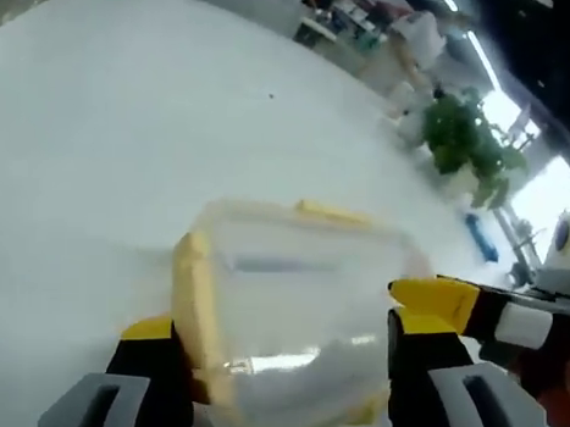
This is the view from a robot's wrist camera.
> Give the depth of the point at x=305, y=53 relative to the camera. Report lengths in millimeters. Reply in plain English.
The depth of the point at x=305, y=53 is 799 millimeters.
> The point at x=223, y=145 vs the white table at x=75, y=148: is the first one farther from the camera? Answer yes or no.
Yes
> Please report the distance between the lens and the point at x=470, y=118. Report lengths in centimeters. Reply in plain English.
The point at x=470, y=118 appears at a camera distance of 52.1 centimeters.
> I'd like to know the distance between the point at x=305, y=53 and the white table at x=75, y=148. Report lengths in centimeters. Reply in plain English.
As the crow flies, the point at x=305, y=53 to the white table at x=75, y=148 is 86.8 centimeters.
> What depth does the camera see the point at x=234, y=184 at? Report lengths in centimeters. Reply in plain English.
The point at x=234, y=184 appears at a camera distance of 22.9 centimeters.
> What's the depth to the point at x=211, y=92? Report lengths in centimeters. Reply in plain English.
In camera coordinates, the point at x=211, y=92 has a depth of 29.9 centimeters.
